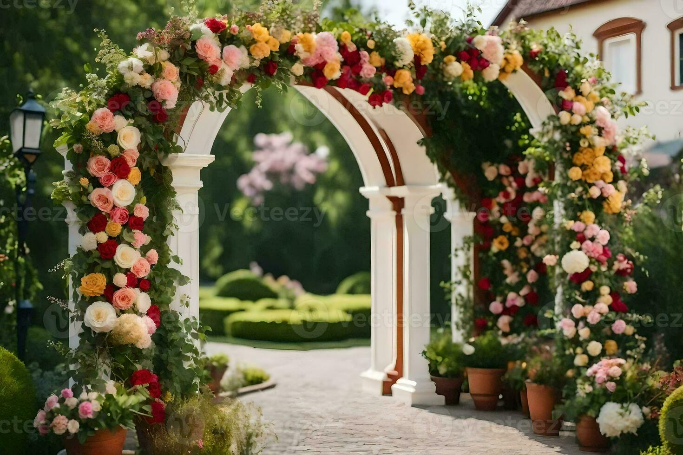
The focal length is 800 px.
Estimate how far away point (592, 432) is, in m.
6.633
